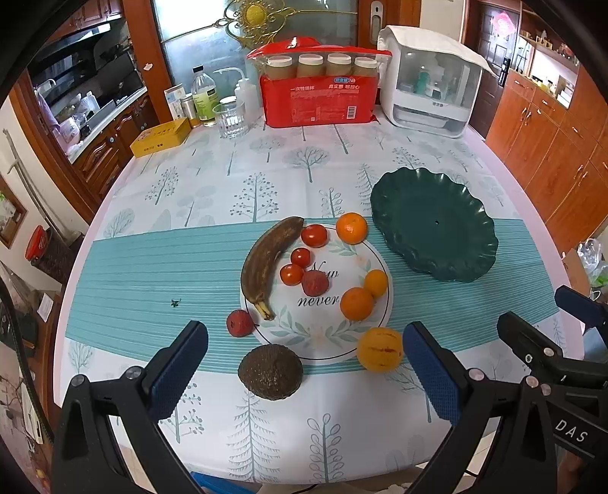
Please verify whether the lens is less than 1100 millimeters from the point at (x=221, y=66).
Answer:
Yes
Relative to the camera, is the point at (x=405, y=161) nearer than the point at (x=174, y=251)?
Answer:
No
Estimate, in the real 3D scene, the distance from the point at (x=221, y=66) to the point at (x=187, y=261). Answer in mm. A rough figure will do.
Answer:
~603 millimeters
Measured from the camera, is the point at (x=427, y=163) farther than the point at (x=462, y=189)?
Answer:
Yes
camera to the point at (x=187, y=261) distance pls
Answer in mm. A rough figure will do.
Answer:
~333 millimeters
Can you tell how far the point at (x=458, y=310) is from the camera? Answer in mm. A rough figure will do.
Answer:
~271 millimeters
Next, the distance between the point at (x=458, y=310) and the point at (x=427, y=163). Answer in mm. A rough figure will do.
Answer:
~336 millimeters
